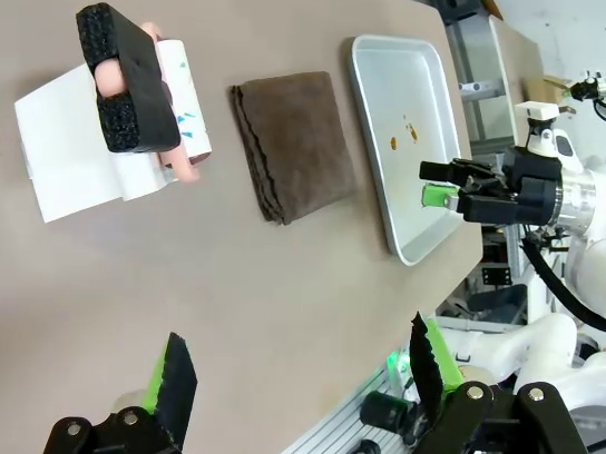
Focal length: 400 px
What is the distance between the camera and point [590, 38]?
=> 2634 mm.
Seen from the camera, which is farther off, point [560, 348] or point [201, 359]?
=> Point [560, 348].
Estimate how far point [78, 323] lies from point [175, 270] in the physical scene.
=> 104 mm.
